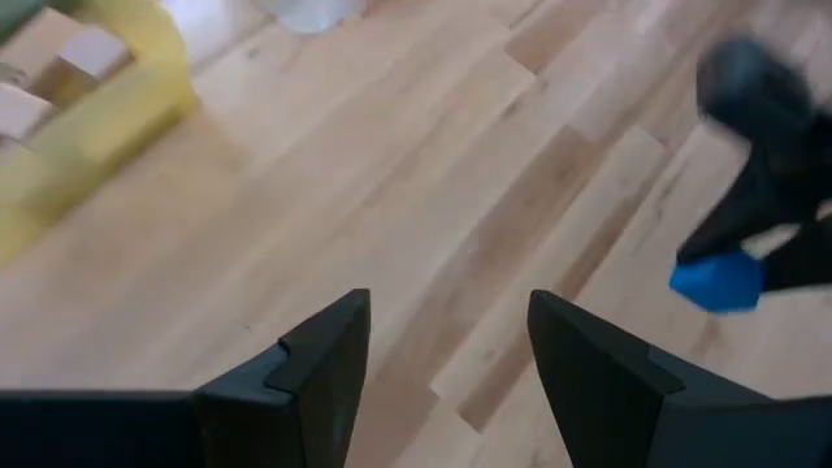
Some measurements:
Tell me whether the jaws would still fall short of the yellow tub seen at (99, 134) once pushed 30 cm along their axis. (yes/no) No
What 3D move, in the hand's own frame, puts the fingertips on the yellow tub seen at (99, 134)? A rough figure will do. 0.19 m left; 0.03 m up; 0.14 m forward
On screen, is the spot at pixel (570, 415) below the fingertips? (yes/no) Yes
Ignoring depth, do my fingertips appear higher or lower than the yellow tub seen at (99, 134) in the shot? Lower
